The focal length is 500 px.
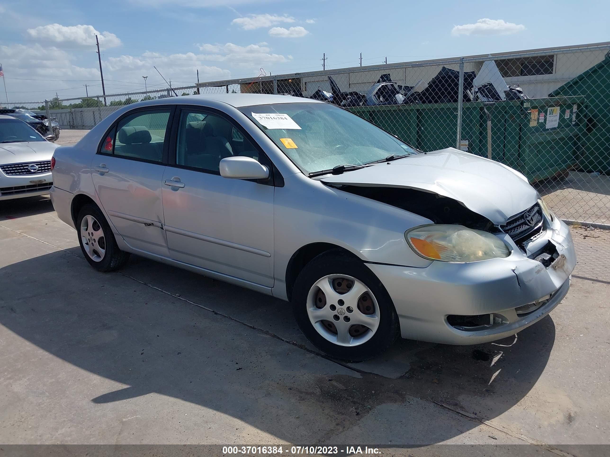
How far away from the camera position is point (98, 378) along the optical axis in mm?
3232

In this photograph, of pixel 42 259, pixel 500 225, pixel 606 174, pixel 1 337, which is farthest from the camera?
pixel 606 174

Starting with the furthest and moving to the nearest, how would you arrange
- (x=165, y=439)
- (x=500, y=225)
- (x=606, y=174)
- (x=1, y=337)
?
(x=606, y=174), (x=1, y=337), (x=500, y=225), (x=165, y=439)

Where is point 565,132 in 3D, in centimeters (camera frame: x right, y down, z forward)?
(494, -183, 956)

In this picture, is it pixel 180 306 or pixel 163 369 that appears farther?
pixel 180 306

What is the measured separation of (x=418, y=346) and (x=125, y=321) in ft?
7.54

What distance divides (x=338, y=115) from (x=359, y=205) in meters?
1.57

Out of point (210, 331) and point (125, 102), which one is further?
point (125, 102)

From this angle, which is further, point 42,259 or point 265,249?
point 42,259

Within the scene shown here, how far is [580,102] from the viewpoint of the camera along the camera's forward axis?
33.1 ft

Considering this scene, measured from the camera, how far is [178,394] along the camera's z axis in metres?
3.02

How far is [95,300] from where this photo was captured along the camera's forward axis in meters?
4.50

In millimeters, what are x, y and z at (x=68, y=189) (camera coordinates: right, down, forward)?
(-2414, -403, 5152)

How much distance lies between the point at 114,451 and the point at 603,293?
3964 mm

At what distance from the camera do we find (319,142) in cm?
388

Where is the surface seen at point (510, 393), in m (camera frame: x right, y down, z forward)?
(1.21, 0.97, 2.96)

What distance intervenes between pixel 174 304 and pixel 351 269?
1.95 metres

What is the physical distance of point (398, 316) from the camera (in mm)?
3031

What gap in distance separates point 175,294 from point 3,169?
502 cm

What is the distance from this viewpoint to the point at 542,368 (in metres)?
3.21

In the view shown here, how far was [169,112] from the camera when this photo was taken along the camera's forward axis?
433 centimetres

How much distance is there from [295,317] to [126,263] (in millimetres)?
2574

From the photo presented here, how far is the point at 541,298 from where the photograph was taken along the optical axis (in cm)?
299
